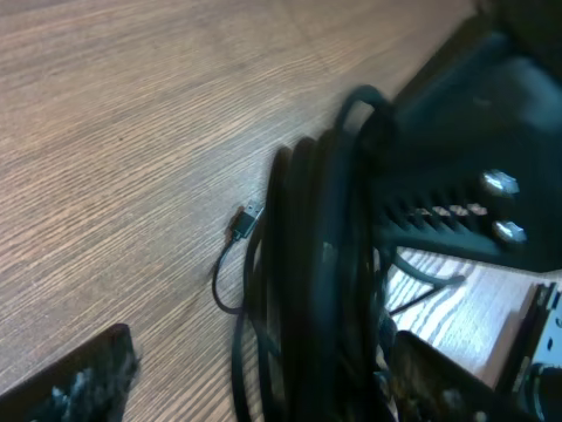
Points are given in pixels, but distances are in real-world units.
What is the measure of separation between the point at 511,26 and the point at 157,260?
232mm

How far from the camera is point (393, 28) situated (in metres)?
0.486

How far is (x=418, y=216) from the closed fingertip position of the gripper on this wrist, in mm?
58

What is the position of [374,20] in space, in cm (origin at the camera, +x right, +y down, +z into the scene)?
(11.5, -23.5, 47.1)

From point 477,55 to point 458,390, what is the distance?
0.078 meters

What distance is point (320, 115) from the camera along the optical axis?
0.376 metres

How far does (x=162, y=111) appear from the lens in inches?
11.56

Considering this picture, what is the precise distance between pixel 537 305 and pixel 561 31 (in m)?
0.456

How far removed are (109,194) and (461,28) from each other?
22.8 centimetres

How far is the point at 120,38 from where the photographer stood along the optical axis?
0.967ft

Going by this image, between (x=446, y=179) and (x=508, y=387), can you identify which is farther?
(x=508, y=387)

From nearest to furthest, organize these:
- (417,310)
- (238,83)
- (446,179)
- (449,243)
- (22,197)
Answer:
(446,179)
(449,243)
(22,197)
(238,83)
(417,310)

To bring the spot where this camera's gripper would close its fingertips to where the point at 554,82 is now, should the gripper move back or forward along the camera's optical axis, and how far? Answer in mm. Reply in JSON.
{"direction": "back", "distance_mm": 18}

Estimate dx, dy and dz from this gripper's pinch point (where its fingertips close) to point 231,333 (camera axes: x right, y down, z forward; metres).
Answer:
(-0.031, 0.053, 0.174)

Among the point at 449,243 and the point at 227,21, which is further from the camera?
the point at 227,21

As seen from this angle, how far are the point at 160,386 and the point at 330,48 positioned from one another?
0.361 m

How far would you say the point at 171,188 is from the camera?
0.916ft

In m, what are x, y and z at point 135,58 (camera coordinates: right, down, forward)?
(-0.116, -0.121, 0.296)

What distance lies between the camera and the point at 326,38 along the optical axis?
0.416 metres

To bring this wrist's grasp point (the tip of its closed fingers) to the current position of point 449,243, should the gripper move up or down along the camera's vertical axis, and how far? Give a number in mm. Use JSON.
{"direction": "up", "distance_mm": 24}

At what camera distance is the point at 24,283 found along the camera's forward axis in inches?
8.54

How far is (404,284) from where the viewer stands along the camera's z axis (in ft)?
1.202

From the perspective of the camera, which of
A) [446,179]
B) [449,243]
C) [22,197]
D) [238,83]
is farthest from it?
[238,83]

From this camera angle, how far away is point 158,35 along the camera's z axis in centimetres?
31.3

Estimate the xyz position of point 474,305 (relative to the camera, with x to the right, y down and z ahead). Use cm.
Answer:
(20.4, 9.9, 40.5)

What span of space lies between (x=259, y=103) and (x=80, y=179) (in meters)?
0.167

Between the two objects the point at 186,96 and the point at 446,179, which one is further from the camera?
the point at 186,96
